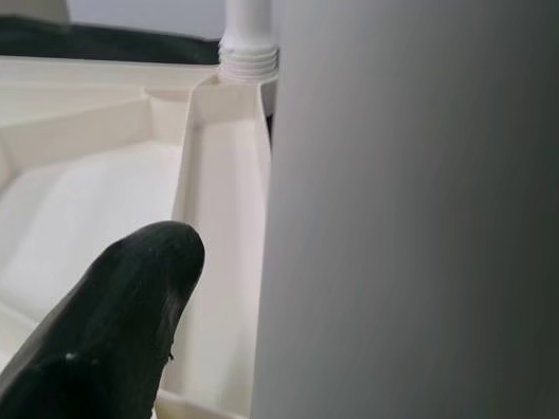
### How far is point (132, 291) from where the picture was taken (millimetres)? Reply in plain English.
Point (132, 291) sits 69 millimetres from the camera.

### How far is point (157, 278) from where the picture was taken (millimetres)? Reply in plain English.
Point (157, 278) sits 75 millimetres from the camera.

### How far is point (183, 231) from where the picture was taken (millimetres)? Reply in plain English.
Point (183, 231) sits 91 millimetres from the camera.

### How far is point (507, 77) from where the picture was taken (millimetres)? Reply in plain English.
Point (507, 77) sits 35 millimetres from the camera.

